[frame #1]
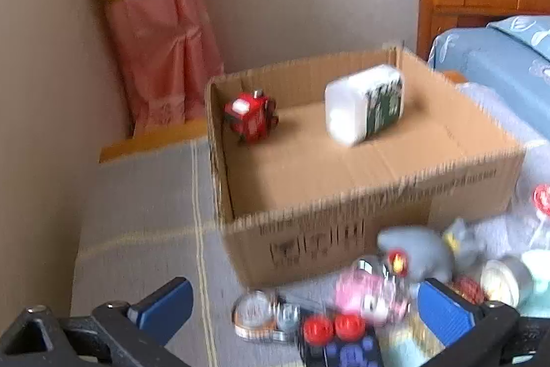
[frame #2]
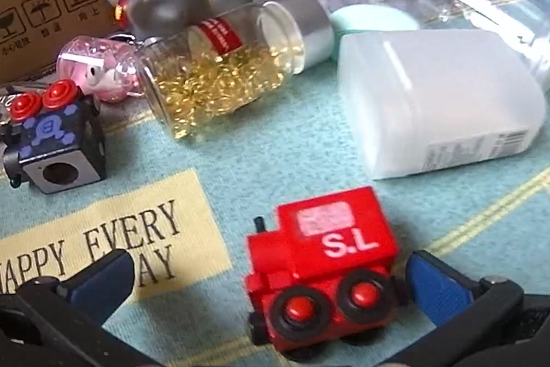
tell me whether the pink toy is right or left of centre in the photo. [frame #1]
right
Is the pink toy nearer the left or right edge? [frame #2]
left
